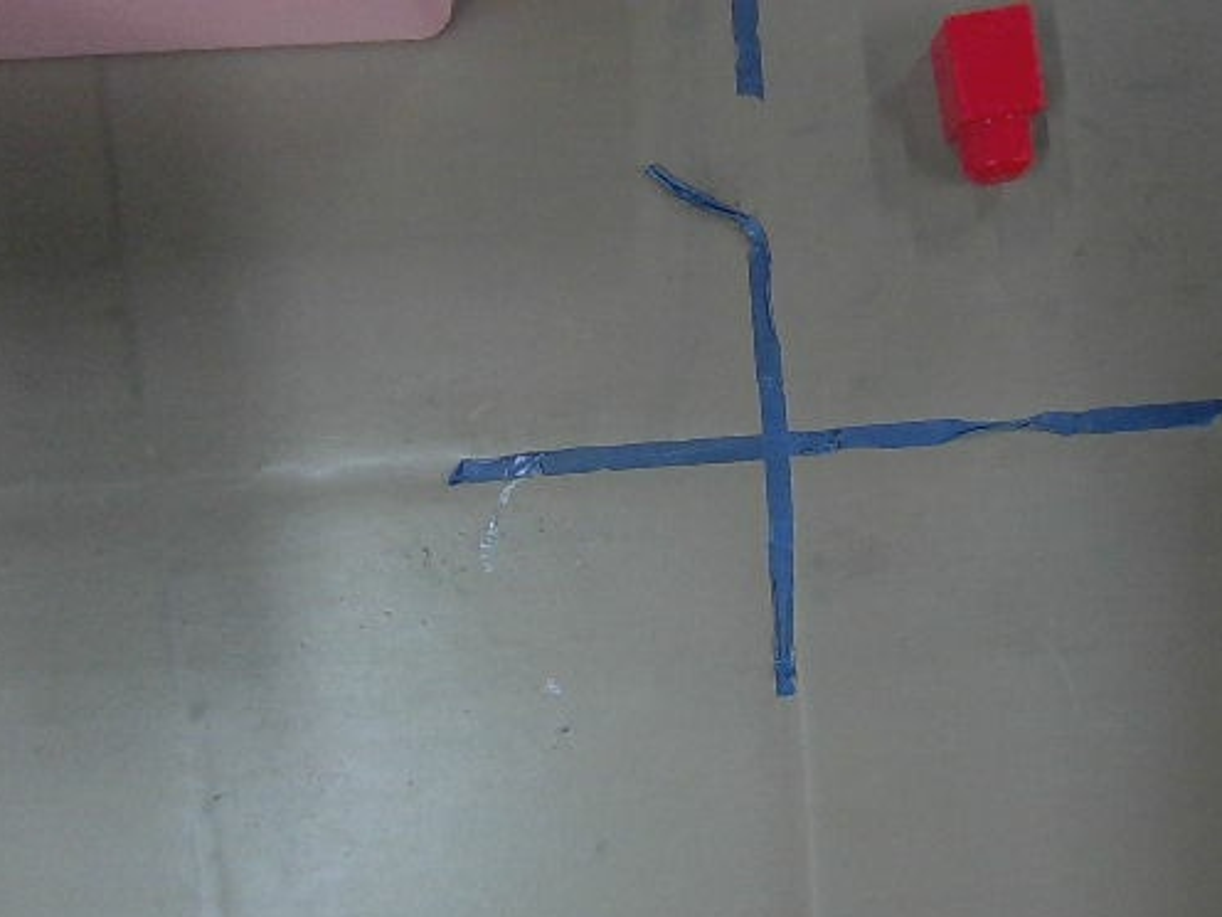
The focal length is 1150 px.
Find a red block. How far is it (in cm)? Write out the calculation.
Position in the image: (986, 50)
Edge pixels: (942, 104), (1044, 87)
Size in the image = sqrt((1044 - 942)**2 + (104 - 87)**2) = 103 px
True size ~ 3.6 cm
Distance = focal length * true size / size in the image = 1150 * 3.6 / 103 = 40.2 cm
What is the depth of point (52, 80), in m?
0.446
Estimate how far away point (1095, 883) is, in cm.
47.8
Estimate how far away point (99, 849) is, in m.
0.480
